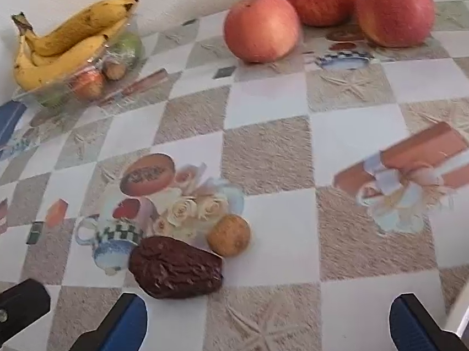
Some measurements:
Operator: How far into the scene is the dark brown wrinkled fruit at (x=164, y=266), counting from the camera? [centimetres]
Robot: It's roughly 17.8 cm from the lens.
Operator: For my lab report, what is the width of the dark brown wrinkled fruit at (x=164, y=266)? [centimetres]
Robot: I'd put it at 3.3 cm.
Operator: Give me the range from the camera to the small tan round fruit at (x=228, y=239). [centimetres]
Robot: The small tan round fruit at (x=228, y=239) sits about 18.7 cm away.
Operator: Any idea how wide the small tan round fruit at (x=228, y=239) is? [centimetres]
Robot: Somewhere near 2.2 cm.
